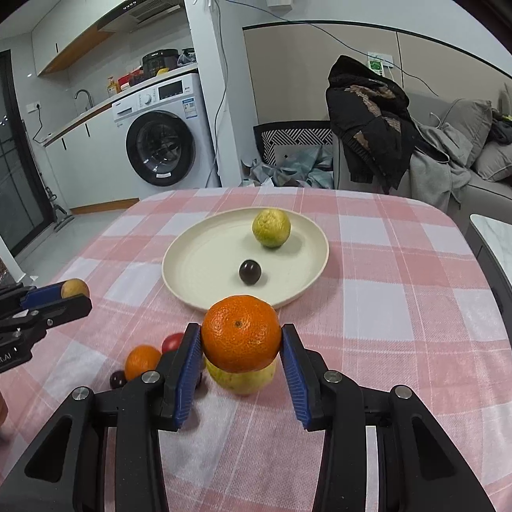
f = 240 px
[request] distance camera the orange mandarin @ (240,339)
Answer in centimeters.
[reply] I'd say 9.9cm.
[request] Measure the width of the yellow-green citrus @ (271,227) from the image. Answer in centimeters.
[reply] About 4.6cm.
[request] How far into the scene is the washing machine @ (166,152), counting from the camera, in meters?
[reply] 1.315m.
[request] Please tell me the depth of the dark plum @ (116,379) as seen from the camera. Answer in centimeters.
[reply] It's roughly 16.7cm from the lens.
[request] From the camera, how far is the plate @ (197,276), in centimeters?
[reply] Approximately 27.7cm.
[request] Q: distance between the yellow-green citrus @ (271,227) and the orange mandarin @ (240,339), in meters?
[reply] Looks like 0.188m.
